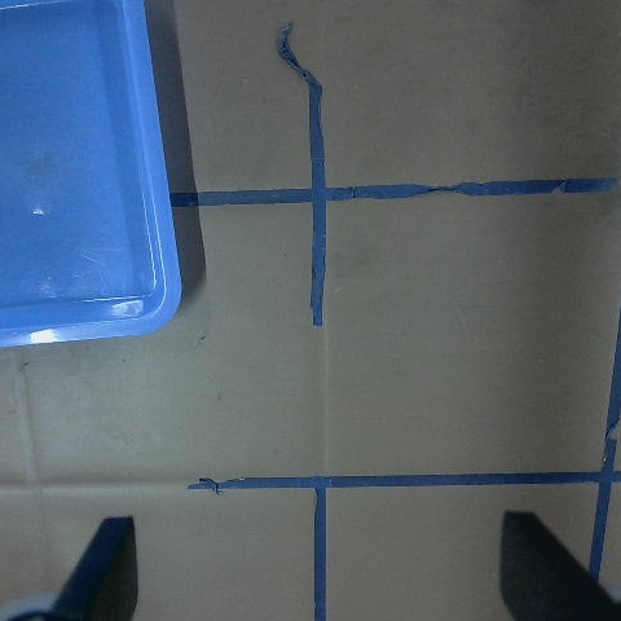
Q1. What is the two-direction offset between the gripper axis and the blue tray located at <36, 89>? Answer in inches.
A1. 7.2 inches to the left; 7.4 inches up

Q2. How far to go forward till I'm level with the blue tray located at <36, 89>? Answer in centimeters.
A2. 29.0 centimeters

